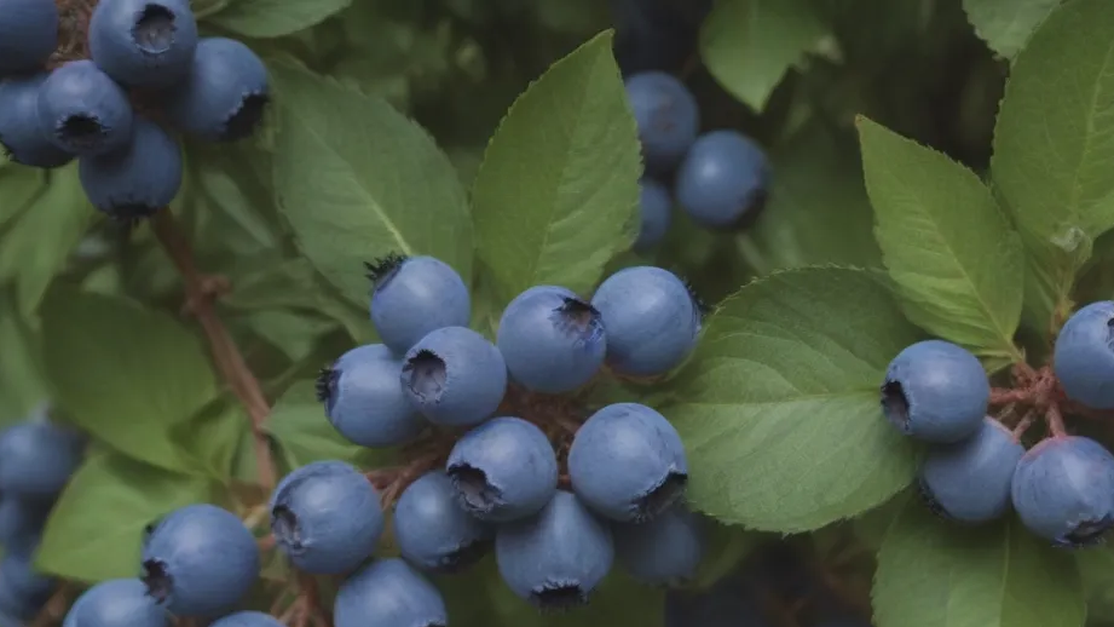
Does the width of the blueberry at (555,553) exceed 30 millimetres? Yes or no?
no
